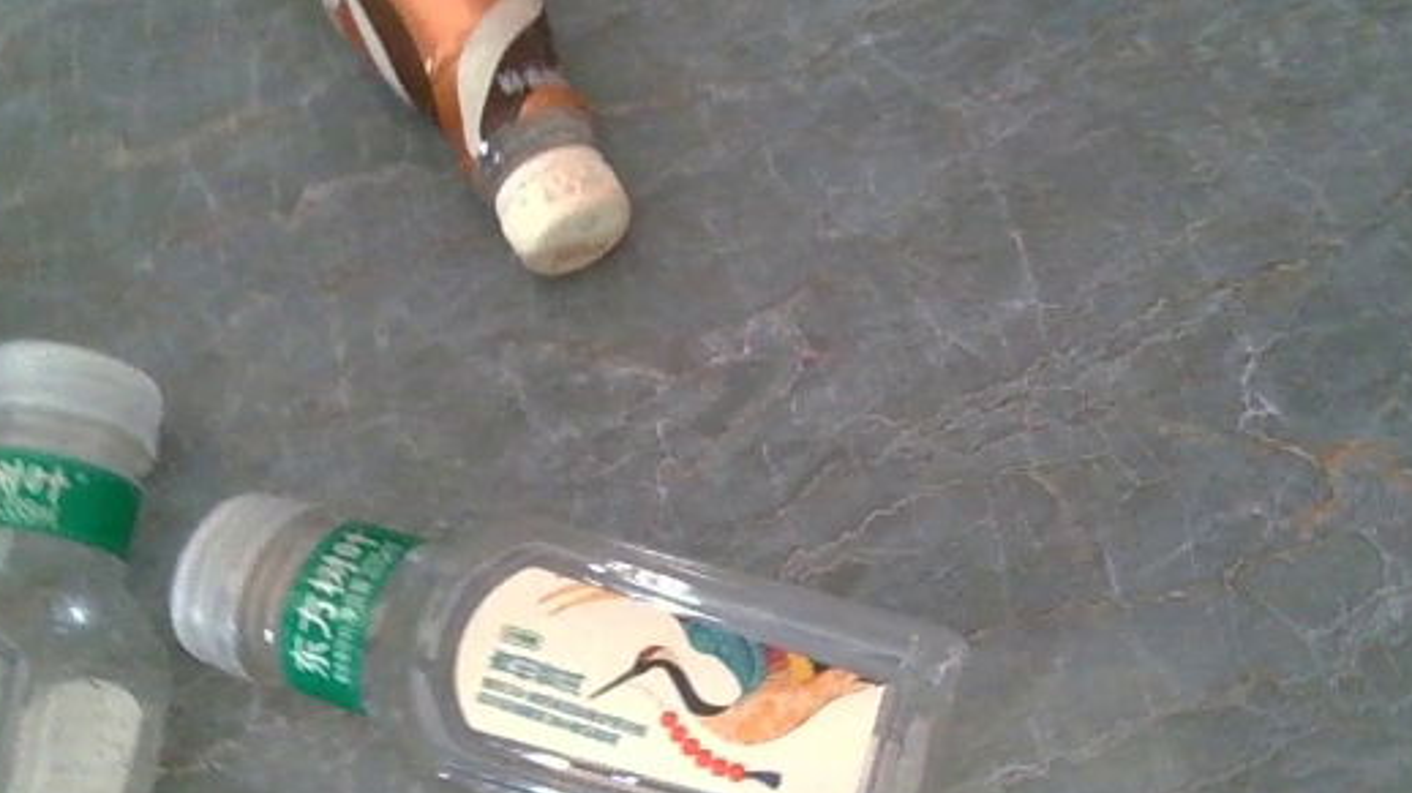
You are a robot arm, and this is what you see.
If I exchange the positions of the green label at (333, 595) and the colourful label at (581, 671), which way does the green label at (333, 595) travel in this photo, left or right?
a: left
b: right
b: right
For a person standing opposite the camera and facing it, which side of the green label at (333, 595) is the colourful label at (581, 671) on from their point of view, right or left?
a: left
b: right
a: left
